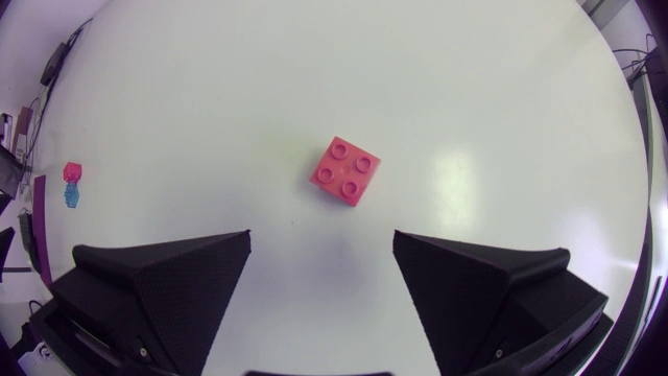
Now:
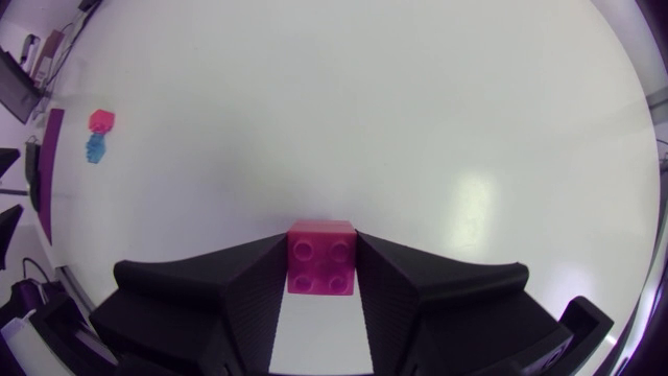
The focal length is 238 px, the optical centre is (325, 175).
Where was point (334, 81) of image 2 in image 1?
[208, 90]
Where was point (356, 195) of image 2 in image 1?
[230, 170]
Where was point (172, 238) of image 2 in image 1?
[127, 246]
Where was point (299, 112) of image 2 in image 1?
[187, 121]
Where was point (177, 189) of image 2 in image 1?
[125, 205]
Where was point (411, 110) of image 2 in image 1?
[264, 89]
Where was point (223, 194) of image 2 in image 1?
[151, 198]
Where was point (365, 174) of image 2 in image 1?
[234, 151]
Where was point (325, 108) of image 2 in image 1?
[203, 111]
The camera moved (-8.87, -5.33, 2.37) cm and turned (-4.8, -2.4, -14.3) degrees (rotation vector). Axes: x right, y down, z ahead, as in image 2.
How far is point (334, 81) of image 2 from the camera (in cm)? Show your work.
Match in image 1: (208, 90)
Lens distortion: too large to triangulate
Depth by eye: about 17.7 cm
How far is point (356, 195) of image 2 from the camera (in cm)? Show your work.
Match in image 1: (230, 170)
Lens distortion: small
Without the rotation = (230, 170) rotated by (4.8, 2.4, 14.3) degrees = (247, 128)
Shift in x = 247 - 356 = -109 px
Pixels from centre = 247 - 325 = -78 px
Depth = (focal length * move right - pixels from centre * move ahead) / shift = (238 * (-8.87) - (-78) * 2.37) / (-109) = (-2111.06 - (-184.86)) / (-109) = -1926.2 / (-109) = 17.7 cm
